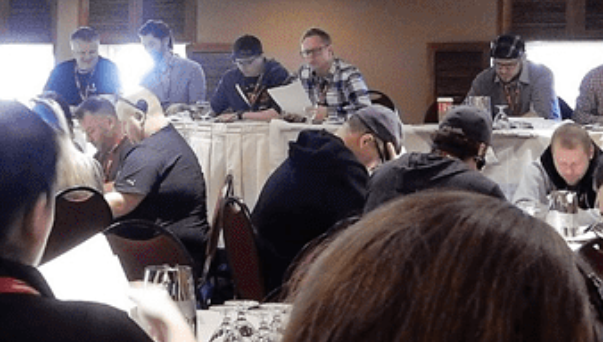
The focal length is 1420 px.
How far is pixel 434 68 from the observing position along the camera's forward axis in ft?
39.7

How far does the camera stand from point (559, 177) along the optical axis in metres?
6.91

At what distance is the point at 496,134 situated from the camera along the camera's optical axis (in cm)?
743

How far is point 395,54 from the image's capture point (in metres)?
12.2

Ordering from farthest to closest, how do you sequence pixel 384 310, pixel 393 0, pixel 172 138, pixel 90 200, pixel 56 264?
pixel 393 0, pixel 172 138, pixel 90 200, pixel 56 264, pixel 384 310

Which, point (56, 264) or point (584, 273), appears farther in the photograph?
point (56, 264)

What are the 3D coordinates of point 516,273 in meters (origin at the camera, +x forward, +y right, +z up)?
(0.92, 0.14, -0.07)

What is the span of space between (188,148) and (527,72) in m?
3.61

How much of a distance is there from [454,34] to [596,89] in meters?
3.17

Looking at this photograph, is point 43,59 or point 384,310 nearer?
point 384,310

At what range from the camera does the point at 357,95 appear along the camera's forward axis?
8.95 metres

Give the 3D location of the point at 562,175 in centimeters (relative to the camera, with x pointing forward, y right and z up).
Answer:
(671, 122, -2)

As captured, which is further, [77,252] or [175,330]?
[77,252]

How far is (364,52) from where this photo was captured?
40.2 ft

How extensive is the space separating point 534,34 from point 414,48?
1011 mm

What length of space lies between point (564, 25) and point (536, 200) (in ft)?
18.0

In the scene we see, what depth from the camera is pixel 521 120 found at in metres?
7.97

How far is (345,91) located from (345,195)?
344 centimetres

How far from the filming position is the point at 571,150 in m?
6.60

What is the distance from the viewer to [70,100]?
10315 mm

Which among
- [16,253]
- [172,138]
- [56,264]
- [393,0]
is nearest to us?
[16,253]

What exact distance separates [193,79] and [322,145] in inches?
184

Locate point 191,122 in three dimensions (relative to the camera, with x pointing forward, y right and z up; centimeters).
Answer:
(827, -64, 29)
